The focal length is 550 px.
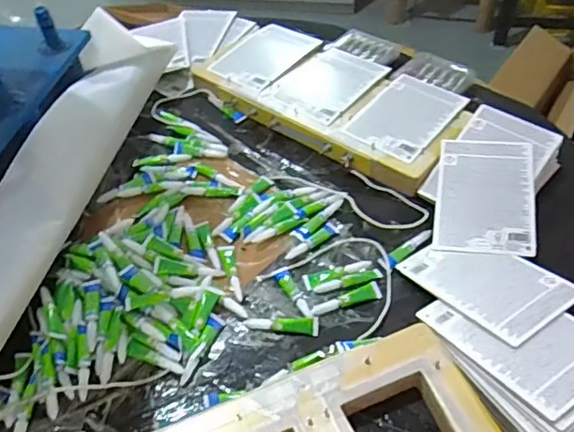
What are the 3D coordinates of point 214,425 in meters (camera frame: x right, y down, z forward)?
(-0.066, 0.191, 0.500)

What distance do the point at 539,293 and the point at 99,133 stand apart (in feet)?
1.808

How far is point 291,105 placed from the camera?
31.88 inches

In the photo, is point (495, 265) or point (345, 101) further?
point (345, 101)

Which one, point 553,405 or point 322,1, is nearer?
point 553,405

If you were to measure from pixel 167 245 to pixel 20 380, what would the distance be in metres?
0.210

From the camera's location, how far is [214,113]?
86.7 centimetres

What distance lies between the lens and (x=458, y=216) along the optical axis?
0.683m

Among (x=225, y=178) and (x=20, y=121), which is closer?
(x=20, y=121)

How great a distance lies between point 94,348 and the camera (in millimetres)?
586

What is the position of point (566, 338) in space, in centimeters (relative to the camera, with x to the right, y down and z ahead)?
(27.1, 11.8, 53.0)

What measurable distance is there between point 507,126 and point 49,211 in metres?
0.589

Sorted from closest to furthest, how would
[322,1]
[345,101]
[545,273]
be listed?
[545,273]
[345,101]
[322,1]

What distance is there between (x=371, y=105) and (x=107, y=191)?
1.289ft

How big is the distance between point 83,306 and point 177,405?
154 mm

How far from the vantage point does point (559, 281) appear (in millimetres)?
592

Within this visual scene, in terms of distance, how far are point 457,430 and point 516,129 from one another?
41.7cm

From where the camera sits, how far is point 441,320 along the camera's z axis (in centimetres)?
57.2

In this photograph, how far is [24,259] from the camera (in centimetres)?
58.8

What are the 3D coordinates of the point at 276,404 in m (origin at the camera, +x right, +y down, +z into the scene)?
(-0.010, 0.176, 0.513)

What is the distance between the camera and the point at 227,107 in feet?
2.816

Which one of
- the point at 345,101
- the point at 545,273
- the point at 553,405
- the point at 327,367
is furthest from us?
the point at 345,101

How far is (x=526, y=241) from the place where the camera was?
0.641 metres
